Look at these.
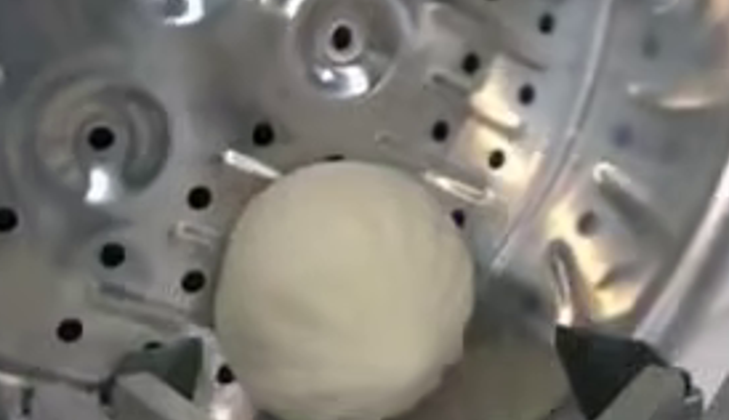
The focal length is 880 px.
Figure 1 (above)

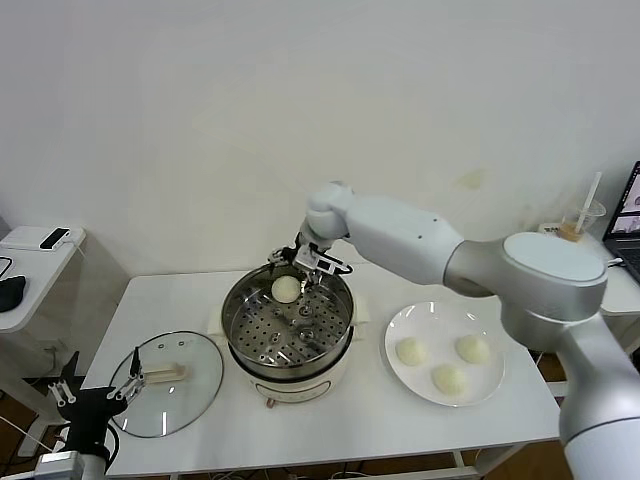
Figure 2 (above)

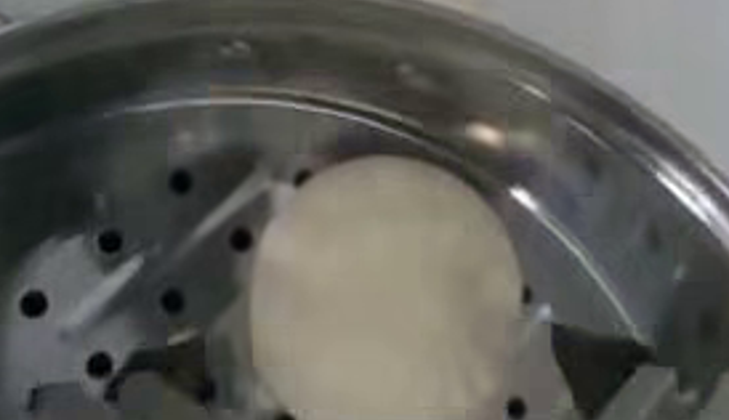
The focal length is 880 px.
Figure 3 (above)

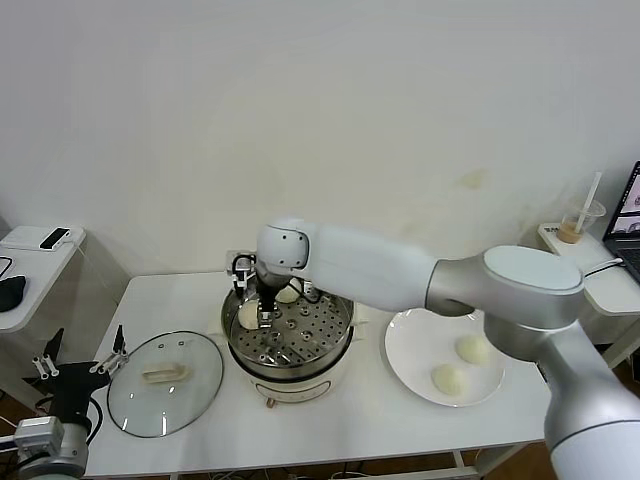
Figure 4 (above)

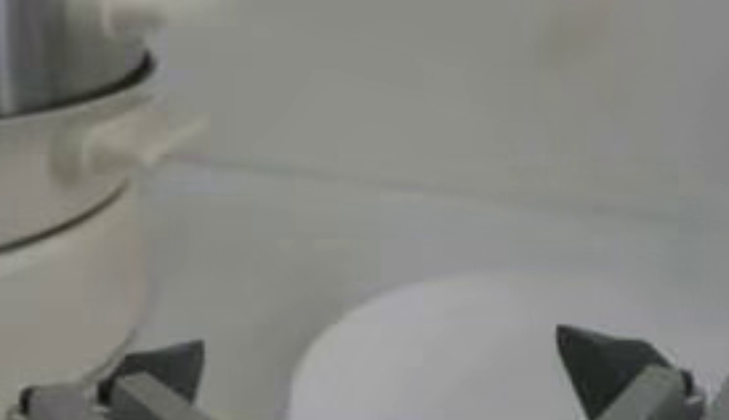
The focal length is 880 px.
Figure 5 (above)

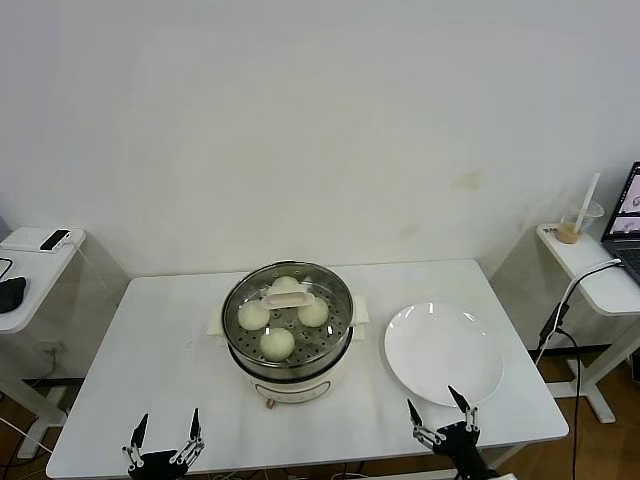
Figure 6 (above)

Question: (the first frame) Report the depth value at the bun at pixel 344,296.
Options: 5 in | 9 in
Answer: 9 in

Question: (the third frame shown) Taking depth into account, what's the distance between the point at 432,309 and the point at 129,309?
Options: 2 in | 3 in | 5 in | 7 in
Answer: 3 in

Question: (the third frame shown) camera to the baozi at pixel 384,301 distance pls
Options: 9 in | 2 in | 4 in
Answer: 9 in

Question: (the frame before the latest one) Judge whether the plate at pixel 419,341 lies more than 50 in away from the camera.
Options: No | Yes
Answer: No

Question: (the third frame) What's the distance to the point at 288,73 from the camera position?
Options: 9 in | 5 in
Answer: 9 in

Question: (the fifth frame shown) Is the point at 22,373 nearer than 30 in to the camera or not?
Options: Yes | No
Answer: Yes

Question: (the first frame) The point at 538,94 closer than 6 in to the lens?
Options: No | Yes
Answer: No

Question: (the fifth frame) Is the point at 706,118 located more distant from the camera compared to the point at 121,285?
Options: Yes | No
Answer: Yes

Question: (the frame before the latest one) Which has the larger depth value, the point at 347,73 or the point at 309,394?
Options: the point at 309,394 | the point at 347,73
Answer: the point at 347,73

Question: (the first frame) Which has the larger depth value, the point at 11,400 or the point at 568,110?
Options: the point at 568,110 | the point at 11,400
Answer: the point at 568,110

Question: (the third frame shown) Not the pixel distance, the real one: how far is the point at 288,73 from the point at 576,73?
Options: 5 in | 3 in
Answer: 3 in

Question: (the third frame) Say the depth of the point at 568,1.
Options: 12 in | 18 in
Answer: 18 in

